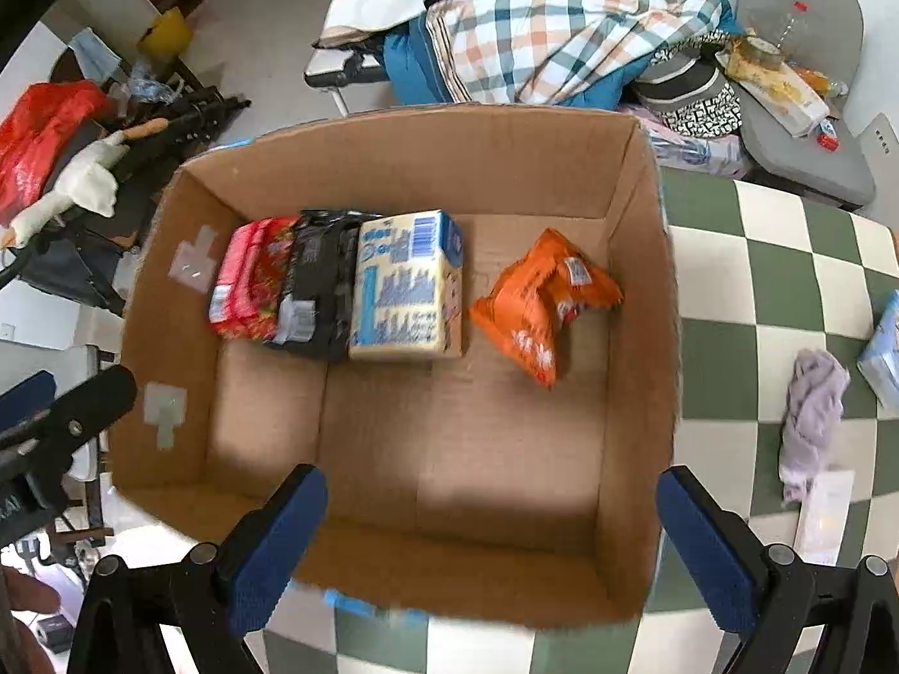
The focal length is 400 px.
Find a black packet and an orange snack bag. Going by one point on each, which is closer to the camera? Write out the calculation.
Black packet: at (320, 285), depth ≈ 26.3 cm
Orange snack bag: at (542, 304), depth ≈ 21.4 cm
Compare the depths: 21.4 < 26.3
Closer: orange snack bag
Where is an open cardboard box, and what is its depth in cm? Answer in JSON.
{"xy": [642, 317], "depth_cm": 19.0}
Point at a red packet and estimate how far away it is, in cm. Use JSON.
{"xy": [249, 279], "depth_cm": 25.2}
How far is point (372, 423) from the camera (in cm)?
26.2
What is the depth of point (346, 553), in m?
0.190
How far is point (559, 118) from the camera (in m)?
0.183
